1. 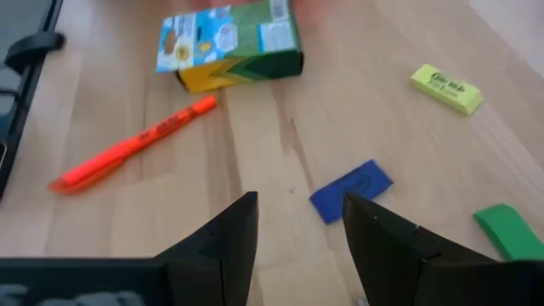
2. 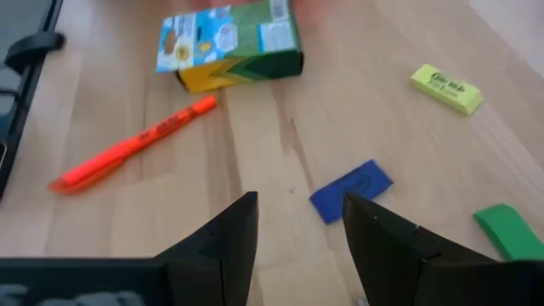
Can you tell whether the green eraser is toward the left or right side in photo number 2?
right
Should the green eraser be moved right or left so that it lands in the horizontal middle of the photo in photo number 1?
left
